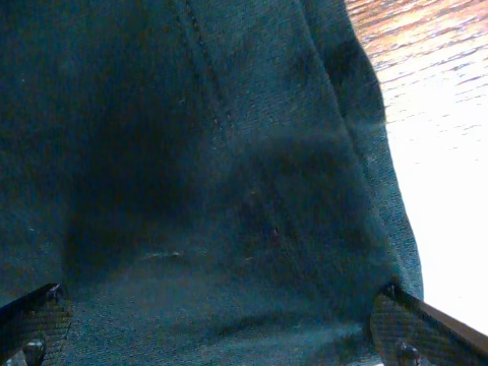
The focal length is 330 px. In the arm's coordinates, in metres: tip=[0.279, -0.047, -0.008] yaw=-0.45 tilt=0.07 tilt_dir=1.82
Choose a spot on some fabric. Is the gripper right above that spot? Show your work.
Fabric: pixel (146, 161)
Spot straight below the gripper: (221, 292)
Error right in the picture ≈ -0.020 m
Error up in the picture ≈ 0.041 m
Picture right, in the arm's axes = (cos(yaw), sin(yaw)) = (cos(-0.45), sin(-0.45)) = (0.900, -0.435)
Picture up, in the arm's axes = (-sin(yaw), cos(yaw)) = (0.435, 0.900)
Move = error right · picture right + error up · picture up = -0.020 · (0.900, -0.435) + 0.041 · (0.435, 0.900) = (0.000, 0.046) m
Goal = tip + move = (0.279, -0.047) + (0.000, 0.046) = (0.279, -0.001) m
Distance to move = √(0.000² + 0.046²) = 0.046 m
Lined up (within 0.02 m)? 0.046 ≥ 0.02, so no
